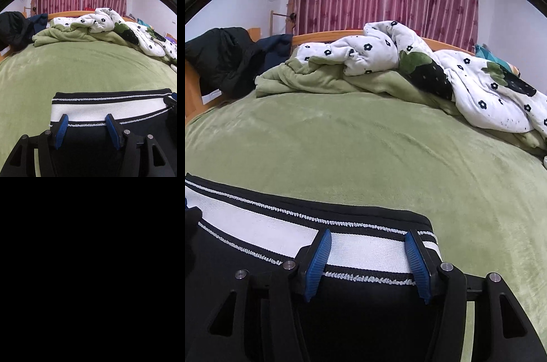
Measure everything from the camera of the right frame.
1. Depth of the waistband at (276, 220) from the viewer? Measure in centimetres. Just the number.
12.0
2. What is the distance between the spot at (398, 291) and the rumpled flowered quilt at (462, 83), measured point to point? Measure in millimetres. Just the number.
534
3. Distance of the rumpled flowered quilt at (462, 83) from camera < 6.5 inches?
no
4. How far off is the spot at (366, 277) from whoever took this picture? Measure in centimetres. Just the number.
9.2
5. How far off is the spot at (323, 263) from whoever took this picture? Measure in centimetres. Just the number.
9.1
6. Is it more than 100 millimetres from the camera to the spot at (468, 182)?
yes
